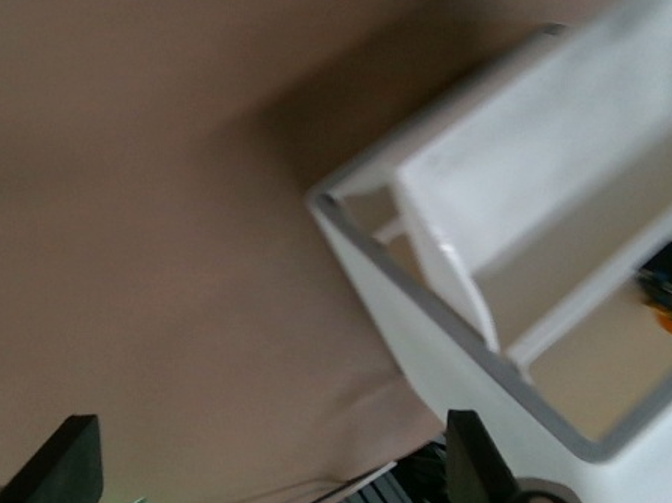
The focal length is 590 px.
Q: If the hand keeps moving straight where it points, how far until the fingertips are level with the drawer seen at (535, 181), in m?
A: about 0.256 m
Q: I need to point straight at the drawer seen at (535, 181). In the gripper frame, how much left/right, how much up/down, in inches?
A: right: 6.6 in / up: 2.2 in
